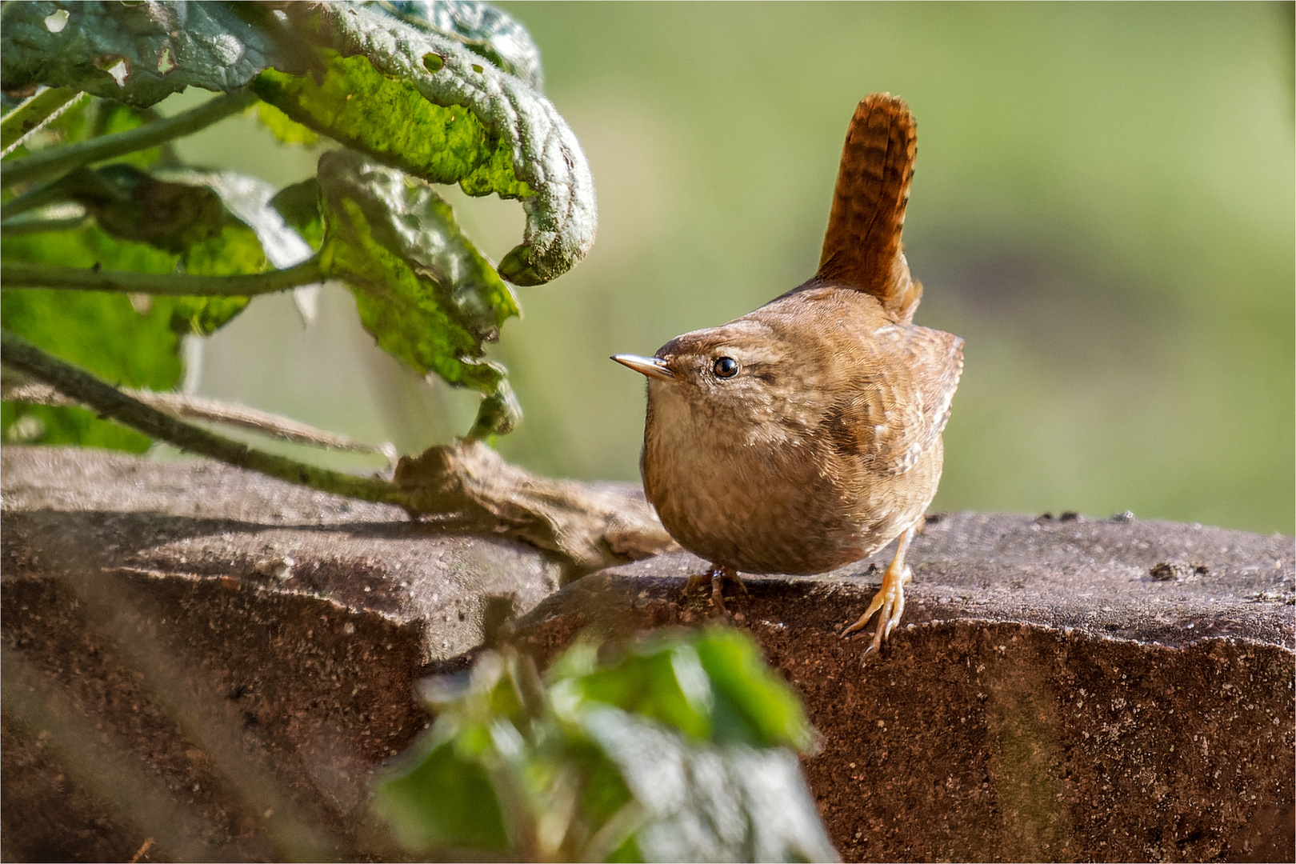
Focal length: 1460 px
Question: Looking at this photo, what's the depth of pixel <991, 727>?
1. 381 mm
2. 183 mm
Answer: 2

Question: Report the depth value at the brown bird.
1. 218 mm
2. 368 mm
3. 619 mm
Answer: 1

Question: Could you work out the distance between pixel <130, 71> and the brown bird @ <811, 397>?
1. 104 mm
2. 223 mm
3. 49 mm
4. 474 mm
Answer: 1

Question: Which is closer to where the photo was taken from, pixel <130, 71> or pixel <204, 688>?
1. pixel <204, 688>
2. pixel <130, 71>
Answer: 2

Question: In this image, which is closer: pixel <1082, 672> or the green leaf @ <412, 274>?
1. the green leaf @ <412, 274>
2. pixel <1082, 672>
Answer: 2

Question: What's the straight distance from pixel <1082, 672> over to the green leaf @ <412, 274>?
1. 188 mm
2. 112 mm
Answer: 2

